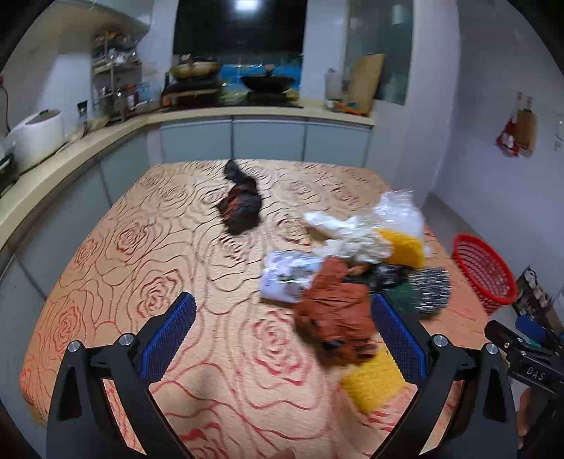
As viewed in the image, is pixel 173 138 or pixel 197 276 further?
pixel 173 138

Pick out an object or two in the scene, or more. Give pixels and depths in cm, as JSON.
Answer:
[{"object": "brown rag", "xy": [335, 311], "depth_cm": 16.6}, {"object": "paper wad", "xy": [287, 275], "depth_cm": 21.5}, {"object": "white cloth", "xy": [353, 237], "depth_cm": 21.7}, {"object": "black bag", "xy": [241, 205], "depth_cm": 28.6}, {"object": "yellow sponge", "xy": [374, 381], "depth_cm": 14.4}]

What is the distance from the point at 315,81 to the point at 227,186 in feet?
4.458

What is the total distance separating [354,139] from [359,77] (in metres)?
0.425

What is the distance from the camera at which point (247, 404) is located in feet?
0.452

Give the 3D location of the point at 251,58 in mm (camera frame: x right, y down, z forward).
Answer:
(-206, -1186, 1099)

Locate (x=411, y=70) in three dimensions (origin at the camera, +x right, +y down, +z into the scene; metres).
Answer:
(0.569, -0.716, 0.614)

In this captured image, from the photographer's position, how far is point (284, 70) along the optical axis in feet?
3.919

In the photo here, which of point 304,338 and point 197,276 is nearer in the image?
point 304,338

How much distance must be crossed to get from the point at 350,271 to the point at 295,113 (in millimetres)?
929

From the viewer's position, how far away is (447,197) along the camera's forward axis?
1.847m

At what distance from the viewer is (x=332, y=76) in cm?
120.7

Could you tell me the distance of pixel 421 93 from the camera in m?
0.667

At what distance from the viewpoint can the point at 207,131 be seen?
35.50 inches

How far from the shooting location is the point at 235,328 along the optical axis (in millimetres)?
196

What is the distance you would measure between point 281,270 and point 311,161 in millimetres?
991

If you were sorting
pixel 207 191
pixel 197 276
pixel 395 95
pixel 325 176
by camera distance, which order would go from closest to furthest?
pixel 197 276 → pixel 207 191 → pixel 325 176 → pixel 395 95

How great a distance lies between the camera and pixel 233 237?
306 mm
